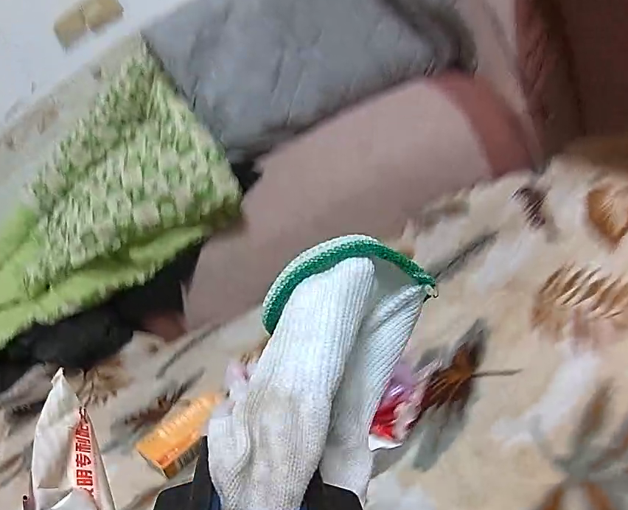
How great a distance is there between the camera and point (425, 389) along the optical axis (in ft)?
1.252

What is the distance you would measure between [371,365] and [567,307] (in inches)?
13.66

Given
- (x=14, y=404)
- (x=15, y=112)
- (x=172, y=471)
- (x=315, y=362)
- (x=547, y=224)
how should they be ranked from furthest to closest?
(x=15, y=112) → (x=14, y=404) → (x=547, y=224) → (x=172, y=471) → (x=315, y=362)

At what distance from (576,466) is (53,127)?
3.892ft

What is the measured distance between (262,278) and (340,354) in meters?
0.678

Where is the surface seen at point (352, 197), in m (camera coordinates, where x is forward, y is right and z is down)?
(0.774, 0.067, -0.100)

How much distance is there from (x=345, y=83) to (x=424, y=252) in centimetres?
40.7

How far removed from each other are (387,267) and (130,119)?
929mm

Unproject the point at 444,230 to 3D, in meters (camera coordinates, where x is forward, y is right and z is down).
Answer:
(0.672, 0.198, -0.042)

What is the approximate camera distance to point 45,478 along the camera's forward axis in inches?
7.05

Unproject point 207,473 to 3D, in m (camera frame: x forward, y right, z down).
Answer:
(0.093, -0.024, 0.050)

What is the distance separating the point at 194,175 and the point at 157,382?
347mm

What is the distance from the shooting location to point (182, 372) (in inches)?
24.52

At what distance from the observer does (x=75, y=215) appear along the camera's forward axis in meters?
0.797

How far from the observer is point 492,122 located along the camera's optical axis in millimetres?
772

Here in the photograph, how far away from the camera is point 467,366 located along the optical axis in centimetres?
38.4

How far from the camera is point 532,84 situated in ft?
2.405

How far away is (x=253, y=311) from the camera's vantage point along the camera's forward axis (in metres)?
0.724

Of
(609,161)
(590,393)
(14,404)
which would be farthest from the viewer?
(14,404)

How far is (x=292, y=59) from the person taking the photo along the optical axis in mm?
824

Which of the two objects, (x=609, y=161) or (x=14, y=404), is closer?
(x=609, y=161)

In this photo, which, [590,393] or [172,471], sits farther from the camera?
[172,471]

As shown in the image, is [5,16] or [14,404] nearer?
[14,404]
